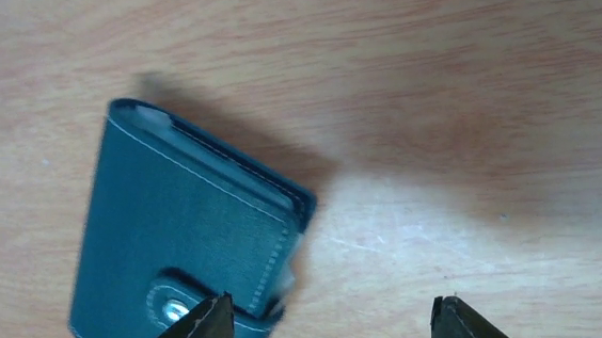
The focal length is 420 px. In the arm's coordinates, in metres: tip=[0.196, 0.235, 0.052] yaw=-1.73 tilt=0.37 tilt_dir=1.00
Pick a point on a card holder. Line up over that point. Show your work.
Card holder: at (191, 222)
Going straight down, the gripper lands at: (378, 237)
Error right in the image: about -0.055 m
Error up in the image: about 0.006 m
Image right, in the arm's axes = (cos(yaw), sin(yaw)) = (cos(-1.73), sin(-1.73)) = (-0.159, -0.987)
Image up, in the arm's axes = (-sin(yaw), cos(yaw)) = (0.987, -0.159)
Move = error right * image right + error up * image up = -0.055 * (-0.159, -0.987) + 0.006 * (0.987, -0.159) = (0.015, 0.053) m
Goal = tip + move = (0.196, 0.235) + (0.015, 0.053) = (0.211, 0.288) m
Length of the move = sqrt(0.015^2 + 0.053^2) = 0.055 m
Lined up already (within 0.02 m)? 0.055 >= 0.02, so no
